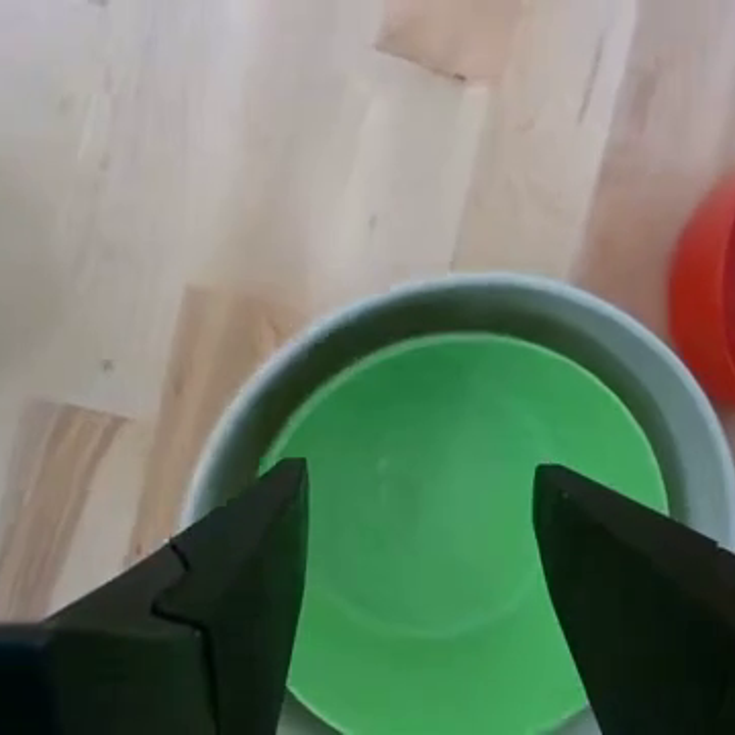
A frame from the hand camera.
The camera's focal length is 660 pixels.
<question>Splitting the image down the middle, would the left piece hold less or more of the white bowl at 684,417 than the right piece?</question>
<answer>less</answer>
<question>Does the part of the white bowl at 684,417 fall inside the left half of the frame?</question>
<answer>no</answer>
